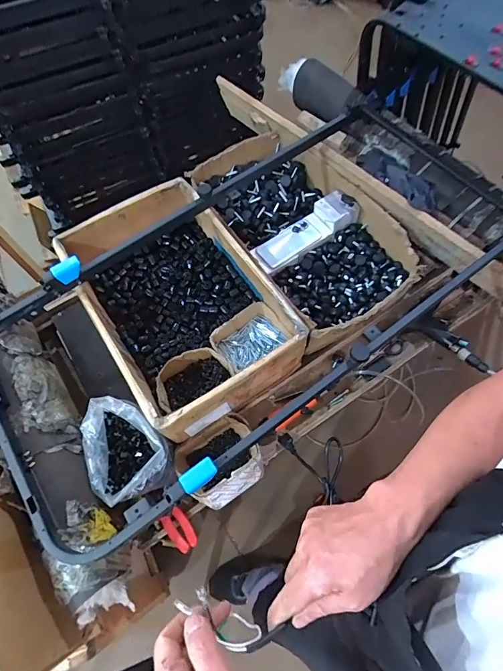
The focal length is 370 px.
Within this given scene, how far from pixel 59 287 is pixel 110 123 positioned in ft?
4.050

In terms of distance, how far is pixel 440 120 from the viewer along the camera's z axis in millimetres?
1048

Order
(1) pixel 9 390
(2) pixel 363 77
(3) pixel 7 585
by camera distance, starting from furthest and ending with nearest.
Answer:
(2) pixel 363 77
(1) pixel 9 390
(3) pixel 7 585

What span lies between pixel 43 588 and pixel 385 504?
582 millimetres

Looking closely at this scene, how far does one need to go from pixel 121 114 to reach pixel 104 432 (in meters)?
1.423

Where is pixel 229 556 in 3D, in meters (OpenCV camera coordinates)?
(-0.078, 0.788, 1.332)

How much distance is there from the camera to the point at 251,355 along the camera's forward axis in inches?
34.09

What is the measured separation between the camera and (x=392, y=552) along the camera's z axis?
0.353 meters

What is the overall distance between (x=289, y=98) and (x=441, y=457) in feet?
3.699

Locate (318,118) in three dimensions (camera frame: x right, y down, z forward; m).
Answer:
(0.191, -0.618, 1.063)

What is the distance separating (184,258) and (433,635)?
2.836ft

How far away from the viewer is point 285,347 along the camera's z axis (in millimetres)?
727

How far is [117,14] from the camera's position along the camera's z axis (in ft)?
3.898

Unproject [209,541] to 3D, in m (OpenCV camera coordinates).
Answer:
(-0.150, 0.728, 1.321)

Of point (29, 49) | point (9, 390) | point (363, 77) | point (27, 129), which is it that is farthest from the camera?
point (27, 129)

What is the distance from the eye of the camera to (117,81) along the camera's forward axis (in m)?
1.411

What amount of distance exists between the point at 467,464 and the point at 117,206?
2.810 feet

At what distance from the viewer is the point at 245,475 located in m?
0.730

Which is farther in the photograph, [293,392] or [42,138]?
[42,138]

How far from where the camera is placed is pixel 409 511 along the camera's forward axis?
0.366 metres

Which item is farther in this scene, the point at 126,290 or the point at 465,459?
the point at 126,290

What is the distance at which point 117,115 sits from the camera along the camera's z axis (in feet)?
5.174

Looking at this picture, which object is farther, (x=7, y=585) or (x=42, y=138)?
(x=42, y=138)
